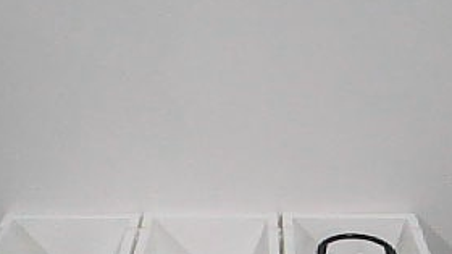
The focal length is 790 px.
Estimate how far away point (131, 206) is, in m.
0.910
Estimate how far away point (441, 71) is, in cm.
84.8
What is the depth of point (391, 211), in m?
0.909
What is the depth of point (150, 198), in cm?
90.6
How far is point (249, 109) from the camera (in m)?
0.866
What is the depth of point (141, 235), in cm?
87.7
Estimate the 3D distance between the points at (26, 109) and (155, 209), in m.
0.179
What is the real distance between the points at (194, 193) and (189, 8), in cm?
20.8
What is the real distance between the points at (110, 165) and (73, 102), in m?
0.081
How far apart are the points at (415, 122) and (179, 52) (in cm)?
26.6
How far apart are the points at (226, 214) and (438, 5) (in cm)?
32.5
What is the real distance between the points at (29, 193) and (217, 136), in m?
0.223
